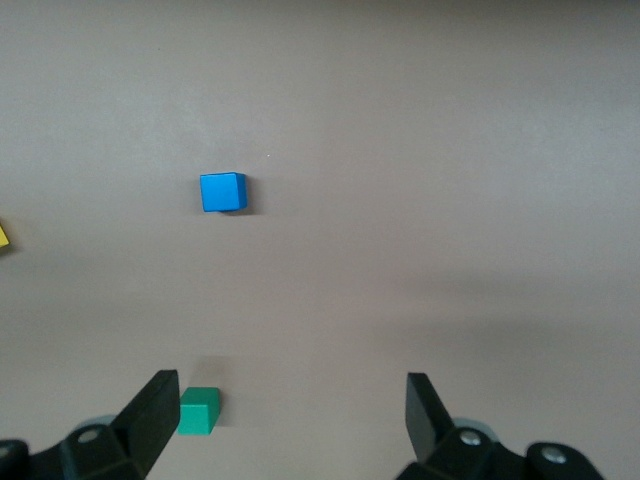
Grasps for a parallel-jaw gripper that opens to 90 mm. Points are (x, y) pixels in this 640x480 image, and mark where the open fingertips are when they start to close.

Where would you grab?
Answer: [[224, 169], [228, 213]]

